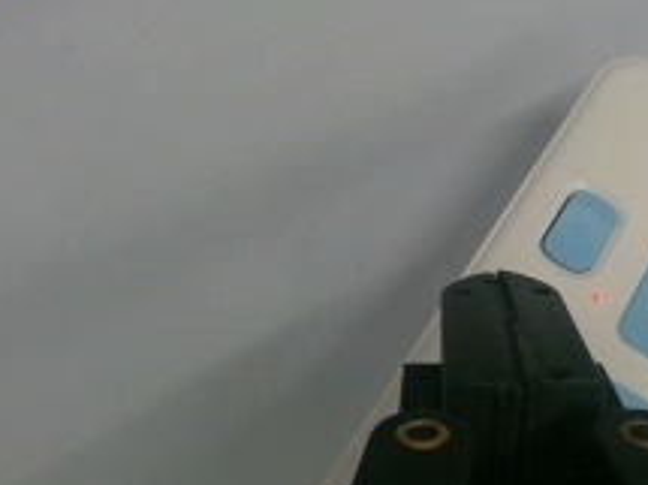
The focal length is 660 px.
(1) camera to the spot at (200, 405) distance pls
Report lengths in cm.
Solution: Its depth is about 15.2 cm.
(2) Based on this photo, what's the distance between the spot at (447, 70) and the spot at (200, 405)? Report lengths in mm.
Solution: I get 110 mm.
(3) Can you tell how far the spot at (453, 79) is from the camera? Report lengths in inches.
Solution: About 7.2 in.
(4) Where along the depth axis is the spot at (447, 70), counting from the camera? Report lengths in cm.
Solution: Roughly 18.4 cm.
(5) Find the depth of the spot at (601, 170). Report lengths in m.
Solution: It's roughly 0.134 m from the lens.
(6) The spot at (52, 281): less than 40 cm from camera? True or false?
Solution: true
